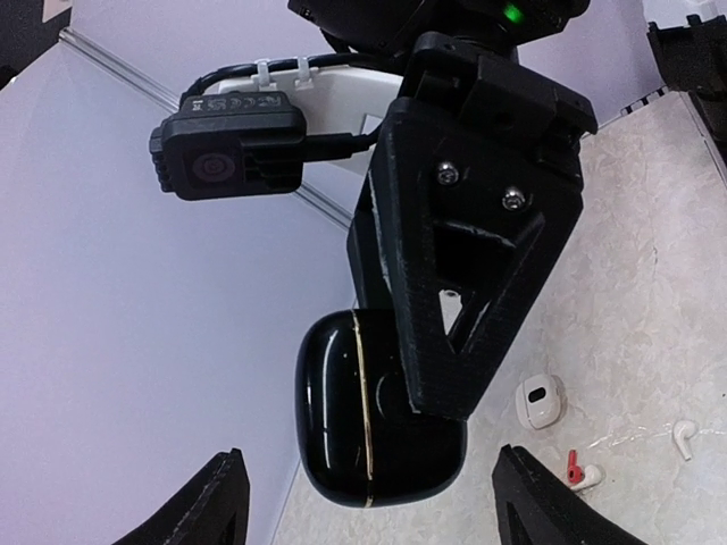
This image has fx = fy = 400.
<question>which is deeper the spot at pixel (67,224) or the spot at pixel (683,278)
Reply in plain English.</question>
<answer>The farther one is the spot at pixel (67,224).</answer>
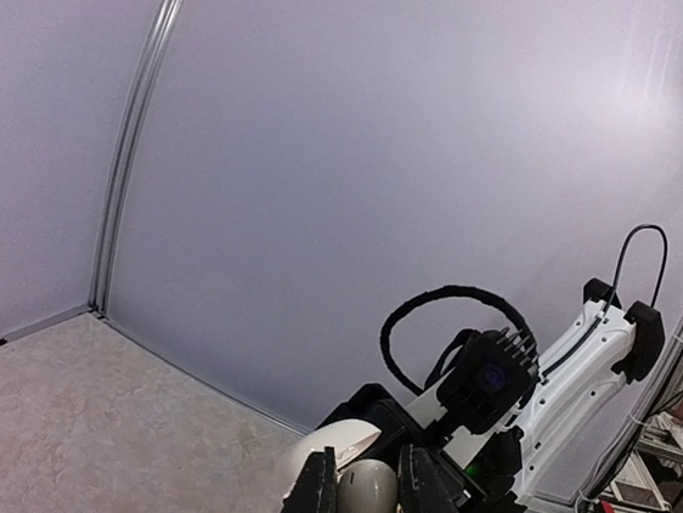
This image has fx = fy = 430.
<question>which is deeper the spot at pixel (333,136) or the spot at pixel (568,394)
Reply in plain English.</question>
<answer>The farther one is the spot at pixel (333,136).</answer>
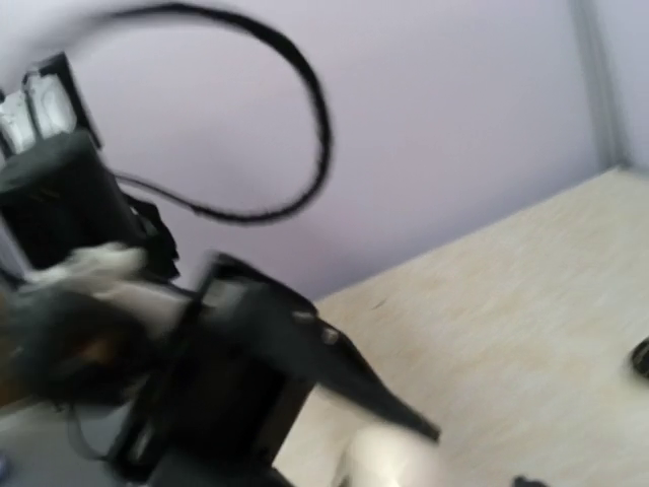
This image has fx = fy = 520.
<question>which is deeper the spot at pixel (445,114) or the spot at pixel (505,412)
Reply in plain English.</question>
<answer>The farther one is the spot at pixel (445,114).</answer>
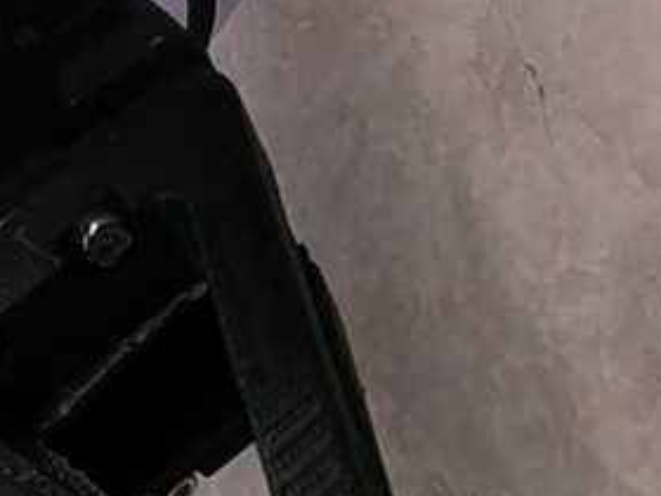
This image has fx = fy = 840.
<question>which is deeper the spot at pixel (598,320) or the spot at pixel (97,29)
Reply in plain English.</question>
<answer>The farther one is the spot at pixel (598,320).</answer>
